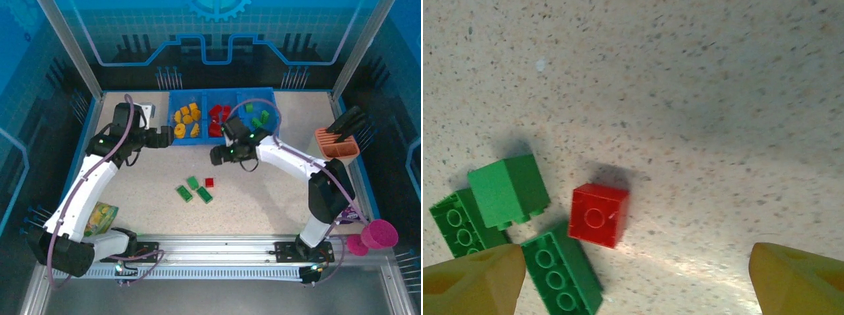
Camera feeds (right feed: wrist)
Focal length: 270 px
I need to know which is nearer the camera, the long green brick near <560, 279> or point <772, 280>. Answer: Point <772, 280>
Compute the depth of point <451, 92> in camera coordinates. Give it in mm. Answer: 205 millimeters
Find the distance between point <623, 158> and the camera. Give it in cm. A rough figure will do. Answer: 18 centimeters
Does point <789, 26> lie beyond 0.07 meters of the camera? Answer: Yes
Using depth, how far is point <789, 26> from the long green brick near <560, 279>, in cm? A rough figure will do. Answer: 21 centimeters
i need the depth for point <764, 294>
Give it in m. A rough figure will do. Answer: 0.08 meters
